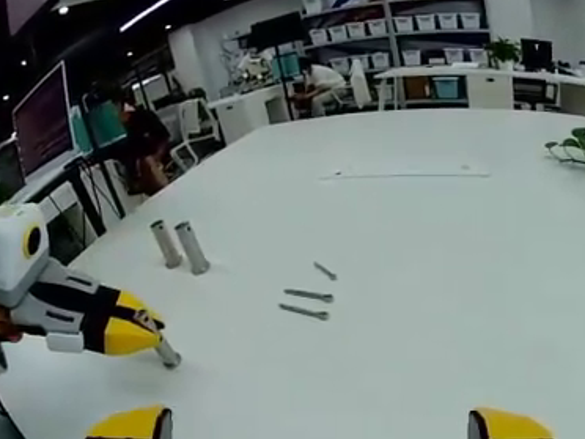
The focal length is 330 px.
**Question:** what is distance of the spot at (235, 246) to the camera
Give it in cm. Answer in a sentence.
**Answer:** The spot at (235, 246) appears at a camera distance of 44.0 cm.

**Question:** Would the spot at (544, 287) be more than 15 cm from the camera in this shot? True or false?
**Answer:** true

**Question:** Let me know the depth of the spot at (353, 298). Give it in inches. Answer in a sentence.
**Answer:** Along the camera's viewing axis, the spot at (353, 298) is 11.6 in out.

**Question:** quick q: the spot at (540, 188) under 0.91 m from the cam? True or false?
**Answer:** true

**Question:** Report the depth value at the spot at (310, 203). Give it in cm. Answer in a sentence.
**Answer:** From the viewpoint of this photo, the spot at (310, 203) is 50.2 cm away.

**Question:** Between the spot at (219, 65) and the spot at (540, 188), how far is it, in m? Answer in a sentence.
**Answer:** The vector from the spot at (540, 188) to the spot at (219, 65) has a length of 6.253 m.

